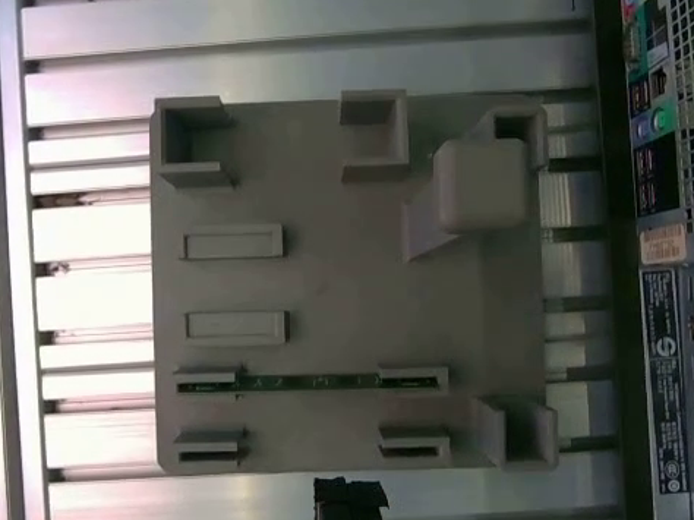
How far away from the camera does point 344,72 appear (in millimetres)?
336

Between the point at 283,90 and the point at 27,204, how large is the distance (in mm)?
163

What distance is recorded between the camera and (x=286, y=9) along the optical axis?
337 millimetres

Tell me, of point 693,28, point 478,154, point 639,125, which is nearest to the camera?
point 478,154

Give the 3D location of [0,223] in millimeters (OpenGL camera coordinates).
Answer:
(-203, 22, -327)

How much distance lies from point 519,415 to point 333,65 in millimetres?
218

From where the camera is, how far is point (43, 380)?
321mm

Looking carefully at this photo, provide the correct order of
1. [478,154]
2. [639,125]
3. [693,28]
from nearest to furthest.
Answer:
[478,154] < [693,28] < [639,125]

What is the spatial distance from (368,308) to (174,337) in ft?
0.355

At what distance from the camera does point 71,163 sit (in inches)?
12.97

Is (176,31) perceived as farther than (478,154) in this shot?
Yes

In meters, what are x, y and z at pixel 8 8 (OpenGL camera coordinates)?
(-0.198, 0.148, -0.331)

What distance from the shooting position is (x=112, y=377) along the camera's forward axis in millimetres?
323

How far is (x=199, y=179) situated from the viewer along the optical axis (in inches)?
11.90

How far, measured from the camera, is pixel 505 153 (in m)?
0.189

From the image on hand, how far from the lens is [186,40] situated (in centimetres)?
33.4

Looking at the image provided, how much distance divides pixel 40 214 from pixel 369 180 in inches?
7.49

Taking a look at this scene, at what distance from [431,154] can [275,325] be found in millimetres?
128

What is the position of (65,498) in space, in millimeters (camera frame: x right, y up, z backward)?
(-162, -138, -318)

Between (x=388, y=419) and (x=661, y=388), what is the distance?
145mm

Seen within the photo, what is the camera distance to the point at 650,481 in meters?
0.313

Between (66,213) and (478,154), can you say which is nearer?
(478,154)

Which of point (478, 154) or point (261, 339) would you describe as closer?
point (478, 154)
